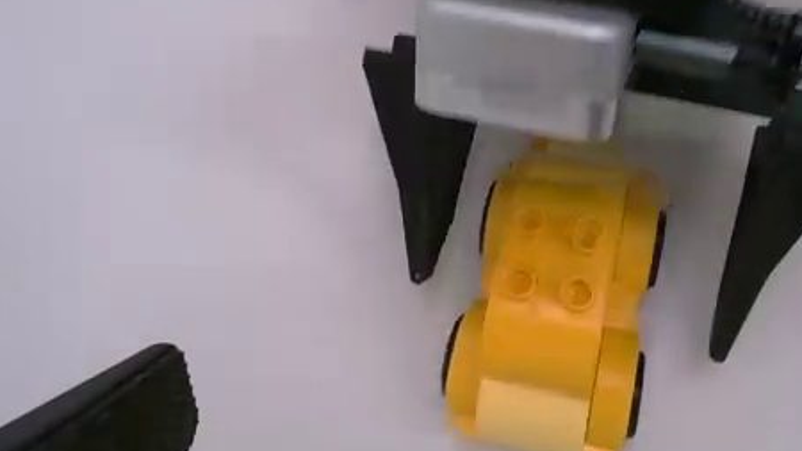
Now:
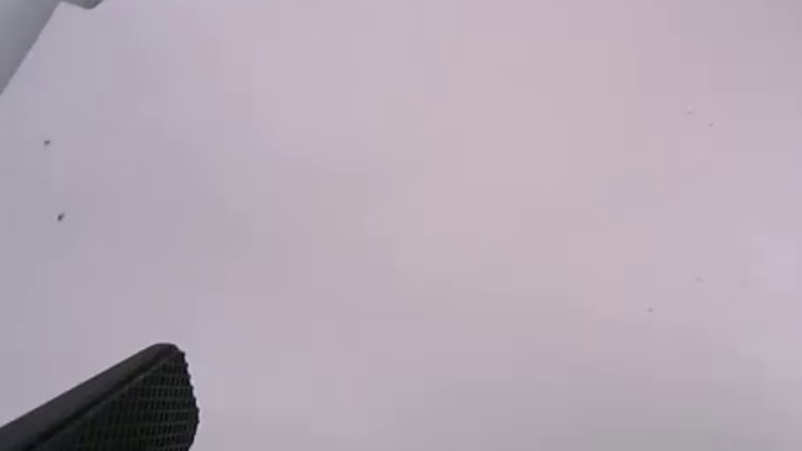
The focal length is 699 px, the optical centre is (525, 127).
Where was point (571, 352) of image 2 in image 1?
out of view
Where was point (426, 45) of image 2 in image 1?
[182, 218]
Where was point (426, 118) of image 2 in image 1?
[185, 315]
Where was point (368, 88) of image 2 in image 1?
[103, 283]
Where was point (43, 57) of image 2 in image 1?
out of view
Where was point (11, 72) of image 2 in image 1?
out of view
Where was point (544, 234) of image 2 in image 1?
out of view
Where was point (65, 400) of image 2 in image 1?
on the gripper
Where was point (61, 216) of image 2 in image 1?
out of view
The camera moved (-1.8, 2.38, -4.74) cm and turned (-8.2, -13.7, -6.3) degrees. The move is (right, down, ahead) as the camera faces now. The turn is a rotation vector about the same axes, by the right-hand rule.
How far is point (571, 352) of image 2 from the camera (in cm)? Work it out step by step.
In image 1: out of view, so can't triangulate
Depth ≈ 27.6 cm
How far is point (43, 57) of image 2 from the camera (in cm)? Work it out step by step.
In image 1: out of view, so can't triangulate
Depth ≈ 40.3 cm
